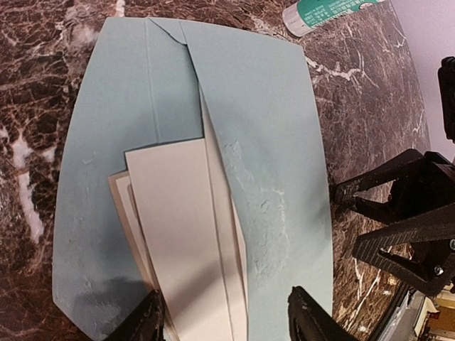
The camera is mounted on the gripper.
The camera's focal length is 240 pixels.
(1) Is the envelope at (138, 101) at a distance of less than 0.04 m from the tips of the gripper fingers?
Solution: No
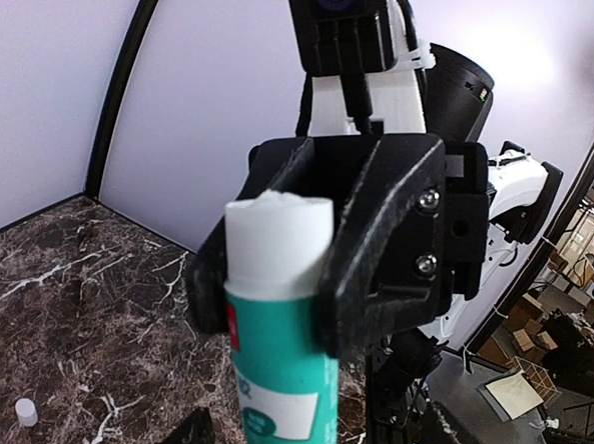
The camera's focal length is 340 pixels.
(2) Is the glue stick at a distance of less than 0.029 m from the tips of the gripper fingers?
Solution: No
